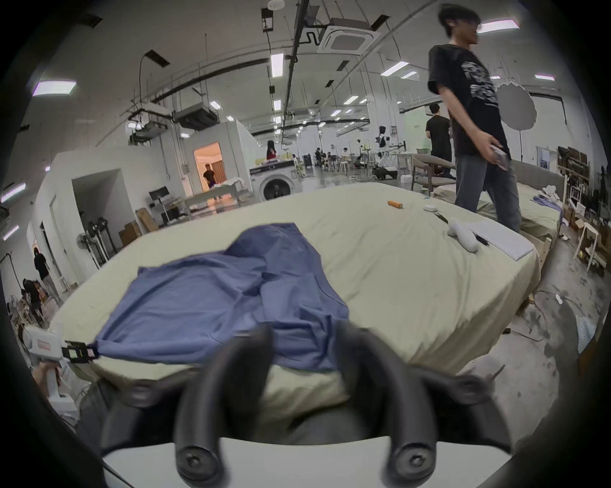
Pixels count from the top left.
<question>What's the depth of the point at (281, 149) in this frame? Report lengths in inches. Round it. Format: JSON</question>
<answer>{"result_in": 297}</answer>
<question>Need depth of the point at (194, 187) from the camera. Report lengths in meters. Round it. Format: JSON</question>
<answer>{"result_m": 6.19}</answer>
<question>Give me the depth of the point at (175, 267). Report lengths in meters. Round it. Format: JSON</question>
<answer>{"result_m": 0.47}</answer>
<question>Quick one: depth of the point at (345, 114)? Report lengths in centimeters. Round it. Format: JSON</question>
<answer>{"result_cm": 725}</answer>
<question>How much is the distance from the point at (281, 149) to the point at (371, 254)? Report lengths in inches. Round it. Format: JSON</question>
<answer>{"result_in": 335}</answer>
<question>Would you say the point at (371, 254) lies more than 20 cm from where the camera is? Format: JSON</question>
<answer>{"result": true}</answer>
